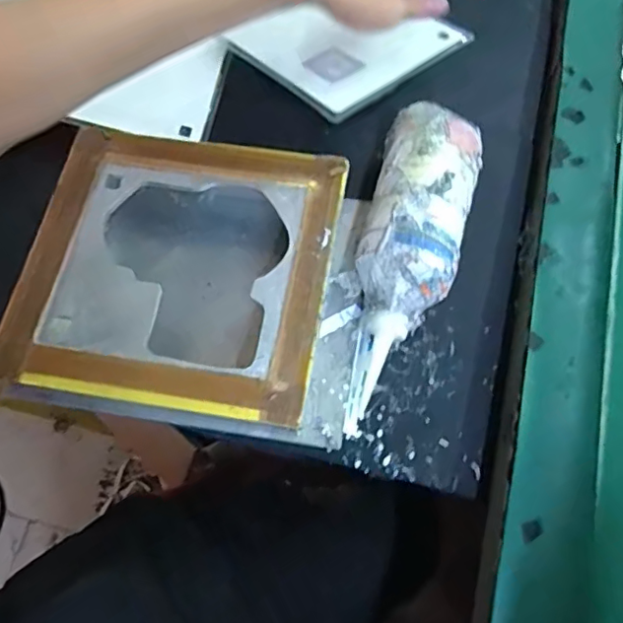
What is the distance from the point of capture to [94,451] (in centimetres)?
112.7

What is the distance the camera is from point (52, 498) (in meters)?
1.099

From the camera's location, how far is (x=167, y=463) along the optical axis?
3.622 ft

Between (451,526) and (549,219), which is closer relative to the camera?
(549,219)

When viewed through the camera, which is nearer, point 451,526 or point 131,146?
point 131,146

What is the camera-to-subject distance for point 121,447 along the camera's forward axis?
1.126 meters

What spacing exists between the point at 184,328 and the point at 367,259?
155 millimetres

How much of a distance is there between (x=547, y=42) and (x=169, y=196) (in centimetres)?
37.7

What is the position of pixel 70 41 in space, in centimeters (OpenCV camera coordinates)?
(-12.7, -14.2, 29.7)

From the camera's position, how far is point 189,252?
0.465 meters

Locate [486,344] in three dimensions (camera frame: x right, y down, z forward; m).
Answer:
(0.135, 0.025, 0.427)

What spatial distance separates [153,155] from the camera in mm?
427

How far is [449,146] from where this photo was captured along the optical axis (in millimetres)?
401

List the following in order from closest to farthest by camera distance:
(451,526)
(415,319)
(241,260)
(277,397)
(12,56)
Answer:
1. (12,56)
2. (277,397)
3. (415,319)
4. (241,260)
5. (451,526)

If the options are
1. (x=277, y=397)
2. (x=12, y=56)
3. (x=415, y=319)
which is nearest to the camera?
(x=12, y=56)

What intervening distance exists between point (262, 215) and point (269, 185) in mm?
53

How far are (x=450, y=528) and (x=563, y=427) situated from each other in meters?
0.310

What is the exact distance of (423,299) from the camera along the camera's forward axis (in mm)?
389

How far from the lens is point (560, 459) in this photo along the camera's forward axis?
0.373 m

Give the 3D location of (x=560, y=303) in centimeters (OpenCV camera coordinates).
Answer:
(18.3, -0.6, 40.7)

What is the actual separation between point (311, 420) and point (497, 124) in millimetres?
299

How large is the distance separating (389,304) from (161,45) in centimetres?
21.4

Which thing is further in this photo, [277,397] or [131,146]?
[131,146]
